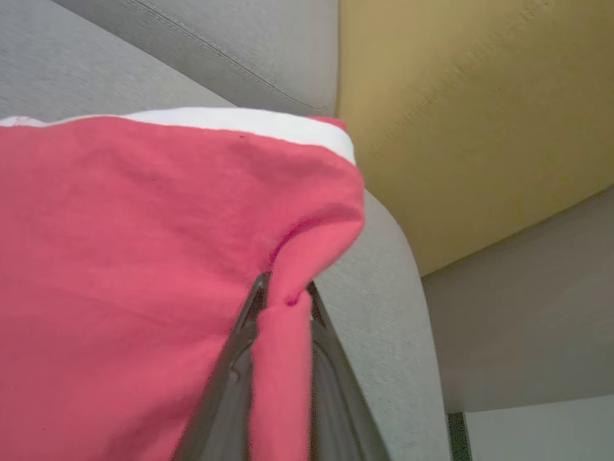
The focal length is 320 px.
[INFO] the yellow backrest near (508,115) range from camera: 373 millimetres.
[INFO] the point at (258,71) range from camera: 410 millimetres.
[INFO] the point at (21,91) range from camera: 164 millimetres.
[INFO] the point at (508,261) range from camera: 541 millimetres.
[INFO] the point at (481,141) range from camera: 397 millimetres.
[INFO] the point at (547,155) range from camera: 406 millimetres.
